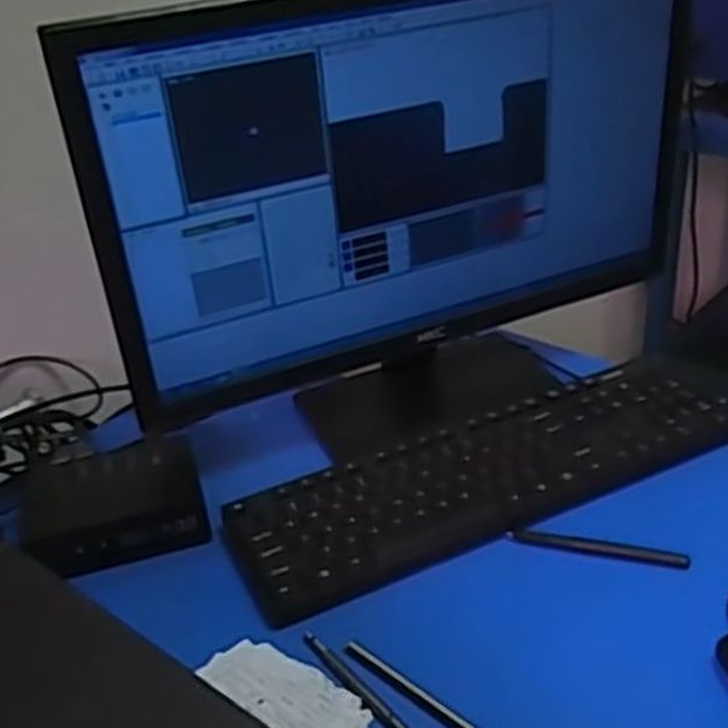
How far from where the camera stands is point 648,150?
0.78 metres

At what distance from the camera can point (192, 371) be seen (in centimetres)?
72.0

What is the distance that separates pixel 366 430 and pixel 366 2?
36.5 centimetres

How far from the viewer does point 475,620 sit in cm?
62.0

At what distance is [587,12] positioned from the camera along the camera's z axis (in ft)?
2.31

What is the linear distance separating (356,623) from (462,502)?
127 millimetres

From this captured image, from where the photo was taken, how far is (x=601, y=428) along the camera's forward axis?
742 millimetres

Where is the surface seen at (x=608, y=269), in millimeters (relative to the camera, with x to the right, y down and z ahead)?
(226, -88, 848)

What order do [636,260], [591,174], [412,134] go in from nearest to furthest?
[412,134] < [591,174] < [636,260]

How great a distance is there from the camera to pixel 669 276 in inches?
63.22

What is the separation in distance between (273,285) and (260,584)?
223 mm

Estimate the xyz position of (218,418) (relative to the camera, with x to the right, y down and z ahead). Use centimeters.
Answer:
(-13.0, 4.9, 83.8)

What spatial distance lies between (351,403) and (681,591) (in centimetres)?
34.8

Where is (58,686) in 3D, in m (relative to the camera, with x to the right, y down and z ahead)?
(-0.142, 0.150, 0.437)

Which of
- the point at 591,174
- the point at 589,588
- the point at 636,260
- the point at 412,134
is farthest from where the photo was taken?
the point at 636,260

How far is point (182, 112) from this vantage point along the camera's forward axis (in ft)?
2.05

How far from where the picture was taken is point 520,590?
0.64 metres

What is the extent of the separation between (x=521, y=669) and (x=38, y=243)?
61.2cm

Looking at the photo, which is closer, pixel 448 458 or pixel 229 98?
pixel 229 98

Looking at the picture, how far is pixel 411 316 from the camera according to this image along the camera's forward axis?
791mm

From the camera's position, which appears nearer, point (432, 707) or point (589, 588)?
point (432, 707)

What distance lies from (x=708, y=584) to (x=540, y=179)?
1.133 ft

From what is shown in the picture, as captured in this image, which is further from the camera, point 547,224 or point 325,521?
point 547,224
